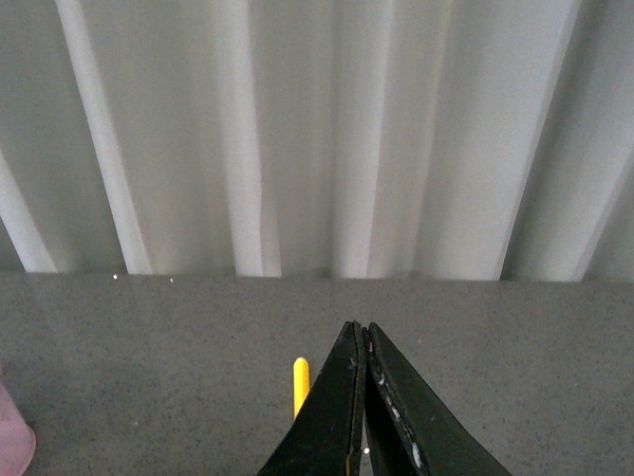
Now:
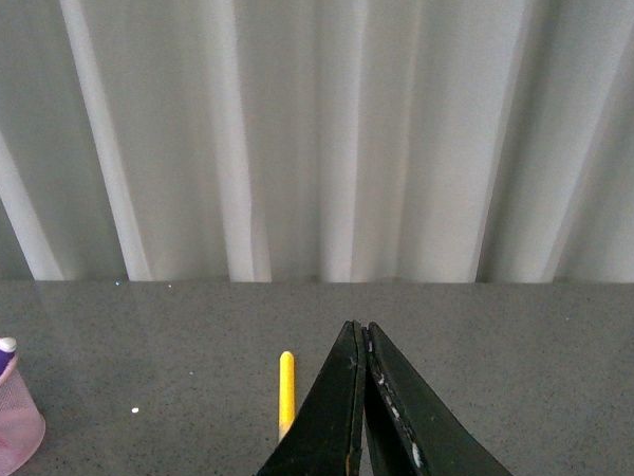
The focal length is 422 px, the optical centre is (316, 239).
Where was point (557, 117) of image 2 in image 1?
[602, 102]
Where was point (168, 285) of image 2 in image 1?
[170, 279]
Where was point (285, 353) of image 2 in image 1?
[299, 360]
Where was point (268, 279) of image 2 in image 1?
[278, 274]
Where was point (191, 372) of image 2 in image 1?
[196, 380]
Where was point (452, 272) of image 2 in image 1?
[476, 268]
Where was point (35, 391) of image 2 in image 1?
[25, 400]
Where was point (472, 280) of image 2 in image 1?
[497, 278]
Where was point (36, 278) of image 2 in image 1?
[27, 270]
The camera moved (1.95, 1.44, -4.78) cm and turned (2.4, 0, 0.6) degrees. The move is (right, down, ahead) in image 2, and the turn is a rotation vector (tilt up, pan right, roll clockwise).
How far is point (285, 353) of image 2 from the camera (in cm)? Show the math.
Match in image 1: (299, 360)
Lens distortion: small
Corrected for the turn = (299, 360) rotated by (-2.4, 0, -0.6) degrees = (300, 380)
Parallax in y = 380 − 353 = 27 px
Pixels from centre = 380 − 239 = 141 px
Depth = (focal length × move down − pixels from centre × move ahead) / parallax = (422 × 1.44 − 141 × (-4.78)) / 27 = (607.68 − (-673.98)) / 27 = 1281.66 / 27 = 47.5 cm
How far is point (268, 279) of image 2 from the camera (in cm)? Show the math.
Match in image 1: (278, 274)
Lens distortion: small
Corrected for the turn = (278, 274) rotated by (-2.4, 0, -0.6) degrees = (278, 292)
Parallax in y = 292 − 279 = 13 px
Pixels from centre = 292 − 239 = 53 px
Depth = (focal length × move down − pixels from centre × move ahead) / parallax = (422 × 1.44 − 53 × (-4.78)) / 13 = (607.68 − (-253.34)) / 13 = 861.02 / 13 = 66.2 cm
